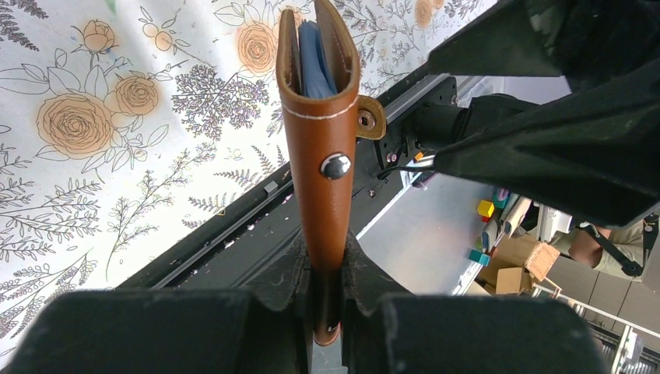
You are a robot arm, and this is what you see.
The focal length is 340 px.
Measured from the camera, the surface at x=93, y=286 is 243 mm away.
Between the surface at x=99, y=259 and the card holder at x=323, y=141, the one more in the foreground is the card holder at x=323, y=141.
The depth of the surface at x=34, y=49 is 190 mm.
